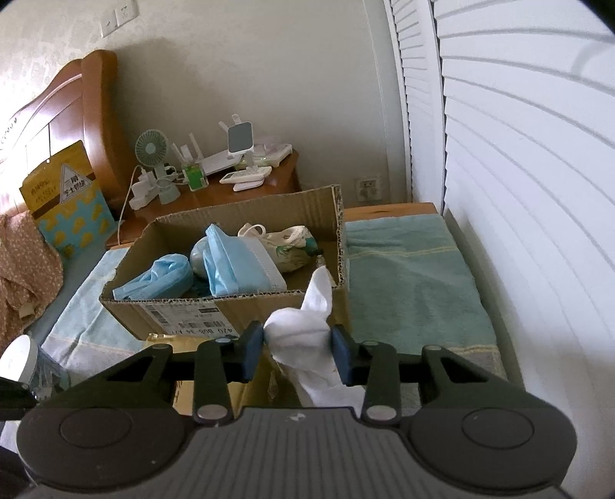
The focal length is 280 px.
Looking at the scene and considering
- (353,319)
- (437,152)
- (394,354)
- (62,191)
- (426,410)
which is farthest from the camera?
(62,191)

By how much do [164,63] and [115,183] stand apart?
1.382 feet

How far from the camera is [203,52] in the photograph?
658 millimetres

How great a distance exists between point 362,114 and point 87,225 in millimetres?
901

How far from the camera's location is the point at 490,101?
167 mm

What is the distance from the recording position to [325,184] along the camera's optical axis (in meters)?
0.91

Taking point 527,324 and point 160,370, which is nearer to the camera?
point 160,370

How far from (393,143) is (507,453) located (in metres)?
0.87

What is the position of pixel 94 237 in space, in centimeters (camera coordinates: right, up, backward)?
(-63.7, 8.4, -73.6)

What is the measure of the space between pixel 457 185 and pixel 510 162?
139mm

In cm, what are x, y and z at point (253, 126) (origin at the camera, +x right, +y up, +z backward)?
(-13.6, 42.4, -80.6)

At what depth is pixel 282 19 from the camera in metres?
0.58

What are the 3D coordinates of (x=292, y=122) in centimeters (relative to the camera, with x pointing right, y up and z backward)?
(-1.4, 42.4, -78.8)

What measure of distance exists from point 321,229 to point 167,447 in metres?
0.27

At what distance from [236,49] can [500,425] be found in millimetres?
925

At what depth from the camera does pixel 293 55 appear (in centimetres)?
65.2

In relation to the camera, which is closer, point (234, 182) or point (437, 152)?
point (437, 152)

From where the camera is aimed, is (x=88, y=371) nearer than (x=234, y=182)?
Yes

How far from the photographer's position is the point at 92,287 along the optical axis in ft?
1.26

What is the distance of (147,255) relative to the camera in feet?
0.99

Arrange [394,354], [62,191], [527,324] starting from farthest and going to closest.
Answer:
1. [62,191]
2. [527,324]
3. [394,354]

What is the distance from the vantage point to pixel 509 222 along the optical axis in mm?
183

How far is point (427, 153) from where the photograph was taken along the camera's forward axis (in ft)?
1.73
